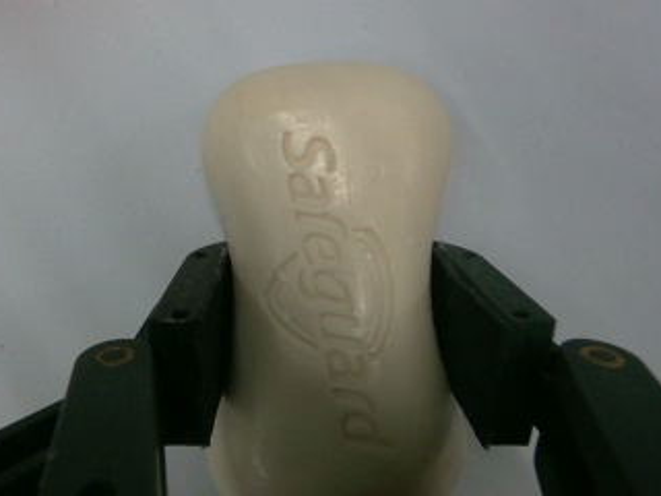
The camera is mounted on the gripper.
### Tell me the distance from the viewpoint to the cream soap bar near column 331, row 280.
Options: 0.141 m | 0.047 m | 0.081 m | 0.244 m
0.081 m

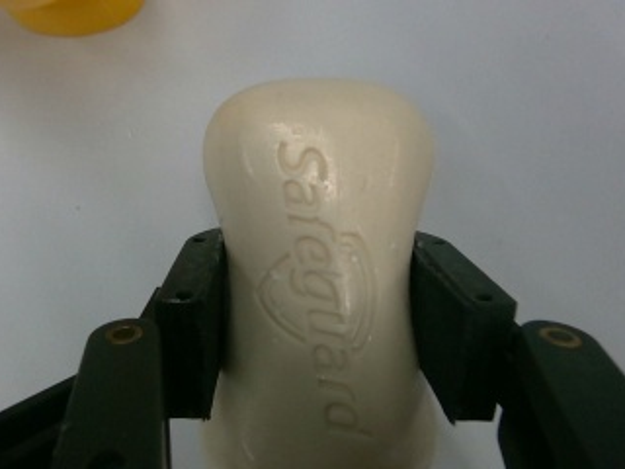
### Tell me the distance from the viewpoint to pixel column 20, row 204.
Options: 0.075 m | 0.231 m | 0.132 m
0.132 m

